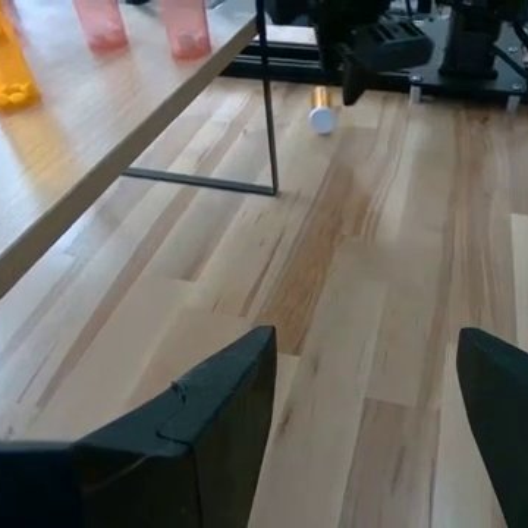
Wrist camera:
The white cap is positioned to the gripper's left.
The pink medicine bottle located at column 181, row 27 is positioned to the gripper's left.
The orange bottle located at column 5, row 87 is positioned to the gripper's left.
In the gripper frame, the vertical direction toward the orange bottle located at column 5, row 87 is up.
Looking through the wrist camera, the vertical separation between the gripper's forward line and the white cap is 0.034 m up.
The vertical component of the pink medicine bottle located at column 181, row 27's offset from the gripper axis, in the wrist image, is 0.091 m up.
